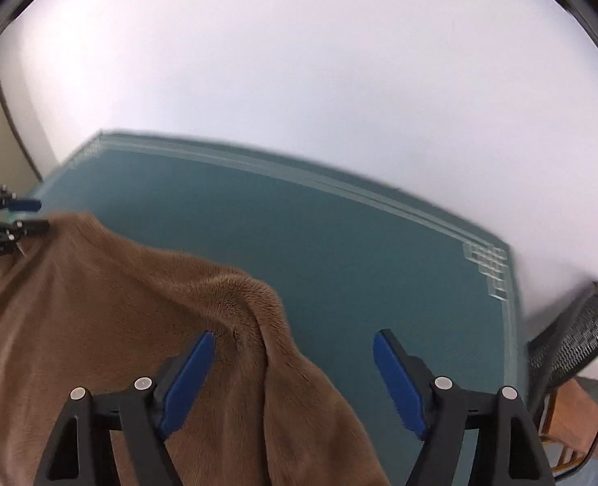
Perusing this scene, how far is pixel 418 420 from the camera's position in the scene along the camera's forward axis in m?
0.058

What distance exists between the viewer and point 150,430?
0.152 feet

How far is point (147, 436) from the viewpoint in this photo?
44 mm

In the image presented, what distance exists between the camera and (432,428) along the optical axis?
0.050 m

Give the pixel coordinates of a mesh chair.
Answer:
(574, 340)

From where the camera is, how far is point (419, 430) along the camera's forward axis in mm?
55

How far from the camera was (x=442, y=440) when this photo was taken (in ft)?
0.143

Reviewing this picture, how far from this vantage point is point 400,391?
0.077m
